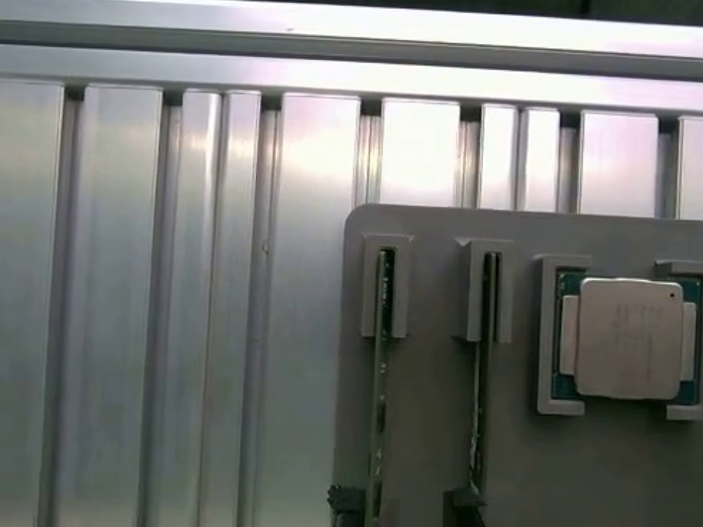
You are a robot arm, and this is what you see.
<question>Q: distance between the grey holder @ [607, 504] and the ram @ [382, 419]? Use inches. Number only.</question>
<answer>3.7</answer>
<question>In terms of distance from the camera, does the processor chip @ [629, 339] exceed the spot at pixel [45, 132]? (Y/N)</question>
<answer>N</answer>
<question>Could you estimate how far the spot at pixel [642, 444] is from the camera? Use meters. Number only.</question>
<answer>0.205</answer>
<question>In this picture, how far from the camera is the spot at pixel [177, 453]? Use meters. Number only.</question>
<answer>0.217</answer>
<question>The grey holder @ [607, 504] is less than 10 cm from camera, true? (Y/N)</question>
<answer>N</answer>
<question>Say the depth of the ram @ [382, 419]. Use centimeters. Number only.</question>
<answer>20.1</answer>
